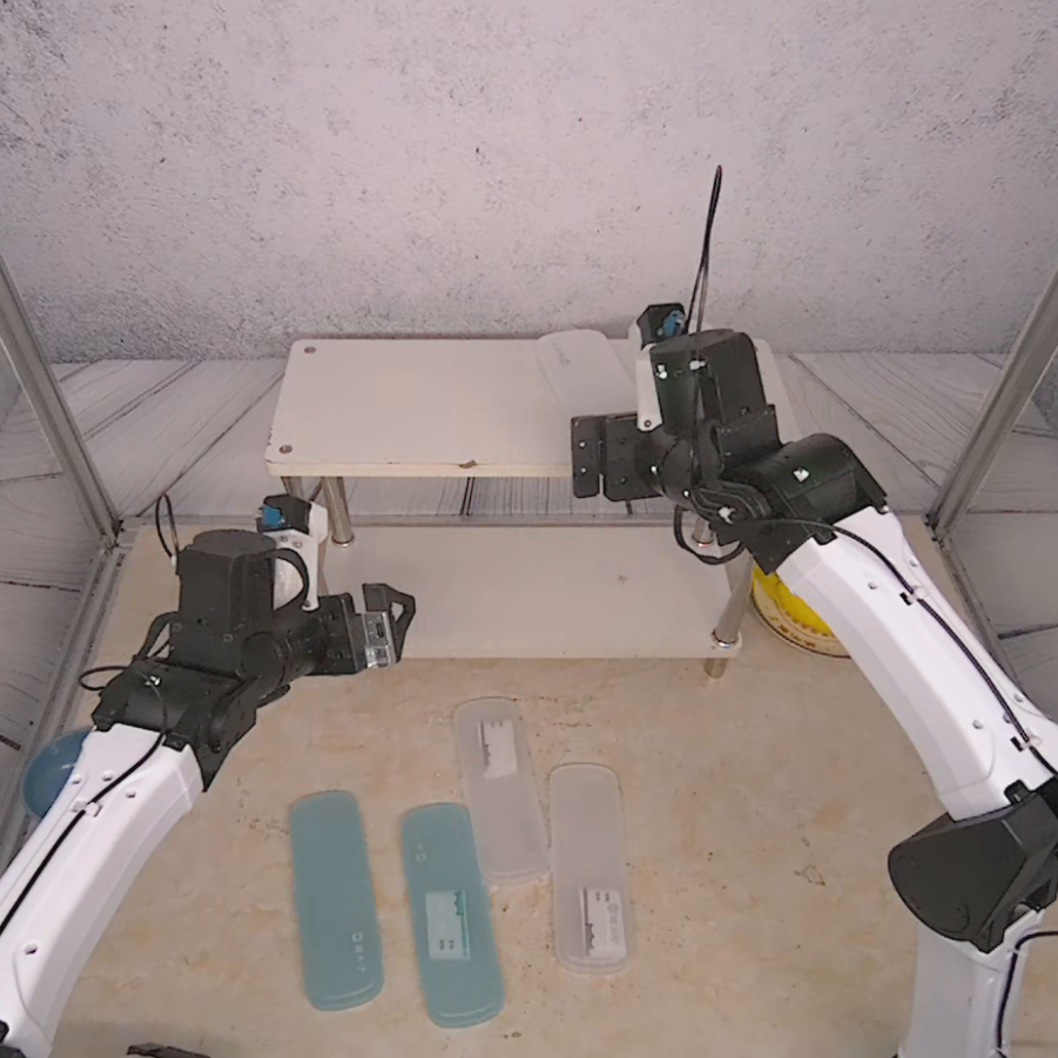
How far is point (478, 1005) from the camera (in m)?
0.817
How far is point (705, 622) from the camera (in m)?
1.030
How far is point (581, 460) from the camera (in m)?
0.708
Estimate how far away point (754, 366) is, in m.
0.565
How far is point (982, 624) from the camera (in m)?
1.181
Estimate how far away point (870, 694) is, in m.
0.537
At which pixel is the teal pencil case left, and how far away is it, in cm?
(343, 951), 84.6 cm
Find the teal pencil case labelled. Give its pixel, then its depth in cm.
(450, 900), 87.6 cm
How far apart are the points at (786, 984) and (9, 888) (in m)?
0.693
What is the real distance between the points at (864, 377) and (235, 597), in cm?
86.9
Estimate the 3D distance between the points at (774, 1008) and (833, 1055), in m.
0.060
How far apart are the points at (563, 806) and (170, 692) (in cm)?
51.4
